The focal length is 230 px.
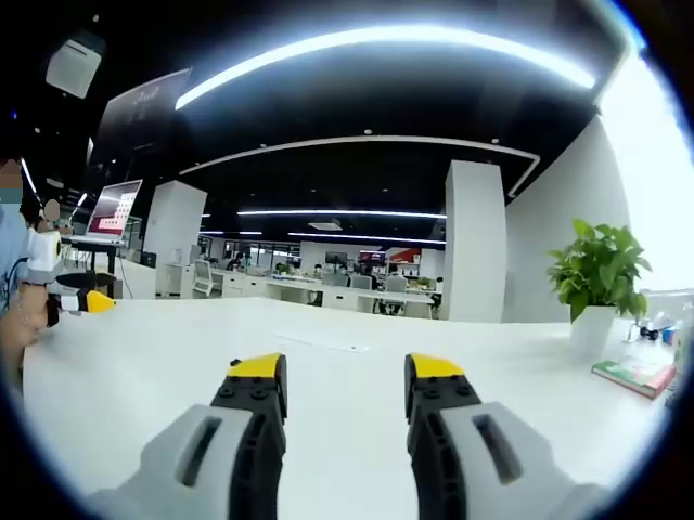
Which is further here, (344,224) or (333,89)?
(344,224)

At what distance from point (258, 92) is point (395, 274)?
12.343 feet

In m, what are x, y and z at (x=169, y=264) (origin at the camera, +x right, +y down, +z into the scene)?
(-3.430, 0.125, 3.441)

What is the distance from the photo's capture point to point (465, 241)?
241.6cm

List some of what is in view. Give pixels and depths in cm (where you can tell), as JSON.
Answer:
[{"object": "long white table", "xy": [164, 358], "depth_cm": 24.8}, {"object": "black ceiling", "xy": [358, 109], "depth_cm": 205.7}, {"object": "potted green plant", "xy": [599, 271]}]

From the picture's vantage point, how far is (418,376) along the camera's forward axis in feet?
0.27

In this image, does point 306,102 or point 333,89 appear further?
point 306,102

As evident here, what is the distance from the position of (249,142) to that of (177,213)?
2636 millimetres

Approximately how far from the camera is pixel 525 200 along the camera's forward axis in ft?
8.47

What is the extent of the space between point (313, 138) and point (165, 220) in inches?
138.75

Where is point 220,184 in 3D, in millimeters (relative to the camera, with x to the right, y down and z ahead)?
(-2697, -1577, 4162)

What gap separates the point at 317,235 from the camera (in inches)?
178.58

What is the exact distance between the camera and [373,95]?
182.2cm

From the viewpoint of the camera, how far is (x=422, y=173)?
313.5cm

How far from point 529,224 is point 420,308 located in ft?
6.77

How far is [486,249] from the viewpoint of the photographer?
7.634 feet

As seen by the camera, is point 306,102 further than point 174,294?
No

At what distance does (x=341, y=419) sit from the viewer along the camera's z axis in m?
0.21
